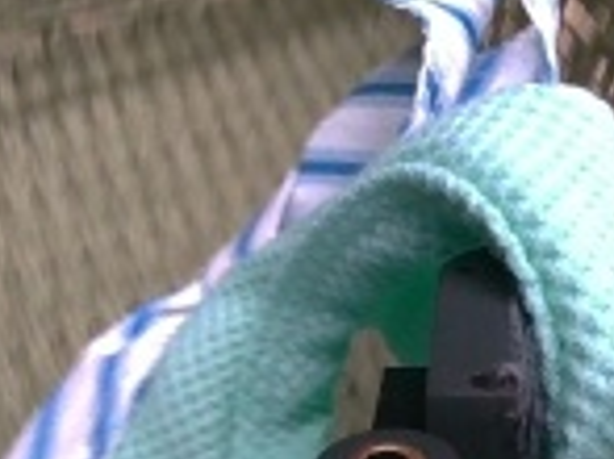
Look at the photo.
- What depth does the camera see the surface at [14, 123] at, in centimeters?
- 31.2 cm
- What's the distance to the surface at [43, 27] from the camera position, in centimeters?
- 32.9 cm
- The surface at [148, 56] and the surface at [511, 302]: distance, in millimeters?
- 258 mm
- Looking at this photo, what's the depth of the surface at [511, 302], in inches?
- 3.5 in
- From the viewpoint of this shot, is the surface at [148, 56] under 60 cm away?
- yep
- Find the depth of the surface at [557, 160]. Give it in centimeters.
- 10.0 cm
